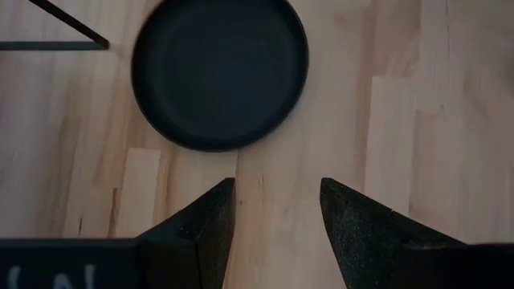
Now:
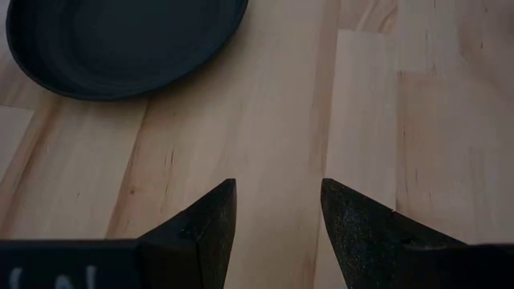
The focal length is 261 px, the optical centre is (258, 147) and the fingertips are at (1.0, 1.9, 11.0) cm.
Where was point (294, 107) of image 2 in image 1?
[341, 143]
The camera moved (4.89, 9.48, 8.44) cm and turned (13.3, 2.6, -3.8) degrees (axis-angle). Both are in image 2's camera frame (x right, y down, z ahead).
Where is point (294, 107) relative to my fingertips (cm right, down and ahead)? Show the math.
In image 1: (341, 143)
Lens distortion: small
With the camera's turn undone = (341, 143) rotated by (-13.3, -2.6, 3.8) degrees = (328, 209)
Disparity in y = 209 - 107 = 102 px
Pixels from centre = 209 - 147 = 62 px
Depth = (focal length * move down - pixels from centre * move ahead) / disparity = (261 * 9.48 - 62 * 8.44) / 102 = (2474.28 - 523.28) / 102 = 1951 / 102 = 19.1 cm
Right of the camera = (x - centre x) * depth / focal length = (294 - 258) * 19.1 / 261 = 2.6 cm
Down from the camera = (y - centre y) * depth / focal length = (107 - 147) * 19.1 / 261 = -2.9 cm
Offset = (right, down, depth) - fingertips = (2.6, -2.9, 19.1) - (1.0, 1.9, 11.0) = (1.6, -4.8, 8.1) cm
If I closed now, would that point be between the fingertips? no
